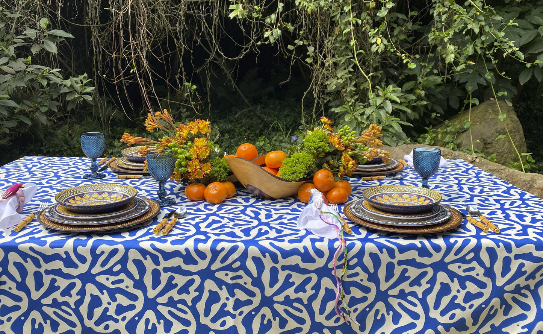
Input: Q: distance between the wooden fruit bowl at 262,179 and the yellow patterned bowl at 96,197 in metres?
Output: 0.52m
Input: Estimate depth: the orange flower arrangement at 181,145. Use metres.
Output: 1.90m
Input: Depth of the wooden fruit bowl at 262,179 from the viewer in metres?
Output: 1.87m
Input: What distance is the yellow patterned bowl at 96,197 from the camera at in metres?
Output: 1.77m
Input: how about the large gray rock at 491,131, is it farther than 9m from the camera
Output: no
Input: Find the distance between the round charger plate at 102,227 and the camera. Use metres.
Output: 1.61m
